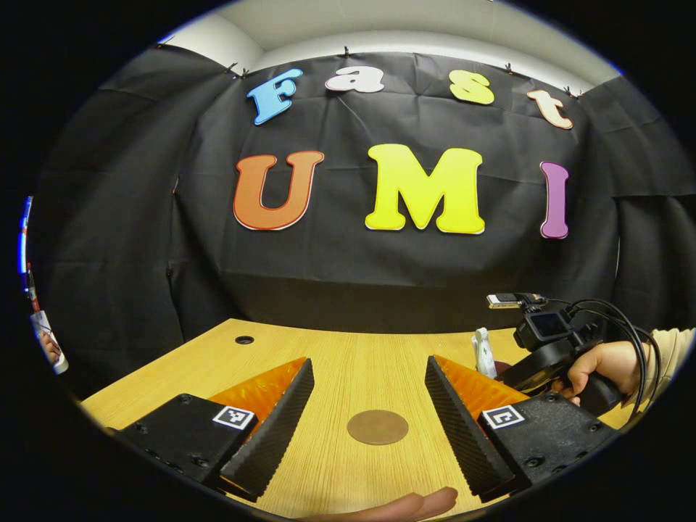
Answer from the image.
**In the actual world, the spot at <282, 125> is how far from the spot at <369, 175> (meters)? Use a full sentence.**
A straight line from the spot at <282, 125> to the spot at <369, 175> would be 0.378 m long.

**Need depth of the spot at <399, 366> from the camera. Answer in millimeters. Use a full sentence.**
The estimated depth of the spot at <399, 366> from the camera is 433 mm.

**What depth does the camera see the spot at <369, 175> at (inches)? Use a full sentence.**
The spot at <369, 175> has a depth from the camera of 23.8 in.

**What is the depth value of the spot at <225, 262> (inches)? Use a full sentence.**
The spot at <225, 262> sits 24.5 in from the camera.

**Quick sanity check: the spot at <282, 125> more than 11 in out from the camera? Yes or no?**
yes

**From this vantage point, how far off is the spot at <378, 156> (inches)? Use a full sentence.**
The spot at <378, 156> appears at a camera distance of 23.4 in.

